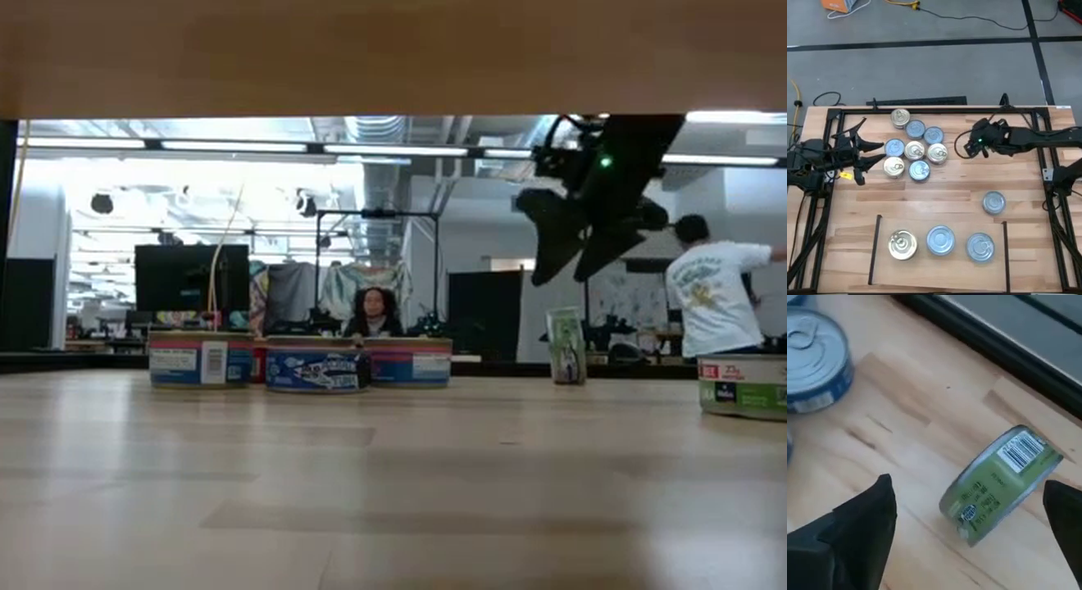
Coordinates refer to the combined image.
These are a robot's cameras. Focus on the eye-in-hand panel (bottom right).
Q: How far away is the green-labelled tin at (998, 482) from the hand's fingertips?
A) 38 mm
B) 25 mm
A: A
